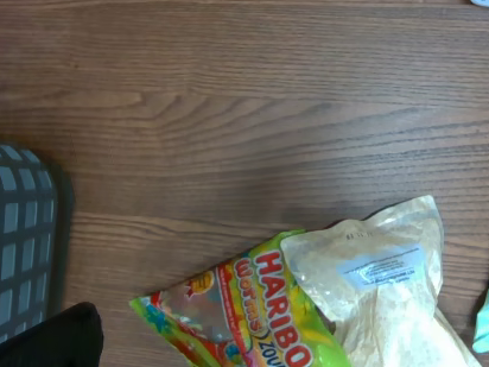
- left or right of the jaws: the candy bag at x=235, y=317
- left
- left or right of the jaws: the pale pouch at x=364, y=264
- right
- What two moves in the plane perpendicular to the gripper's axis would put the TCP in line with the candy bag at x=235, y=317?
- left: 5.5 centimetres; down: 17.0 centimetres
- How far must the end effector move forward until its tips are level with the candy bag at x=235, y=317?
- 17.8 centimetres
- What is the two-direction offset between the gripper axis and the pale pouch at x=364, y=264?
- right: 5.4 centimetres; down: 12.3 centimetres
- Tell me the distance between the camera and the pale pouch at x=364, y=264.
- 32.0 centimetres
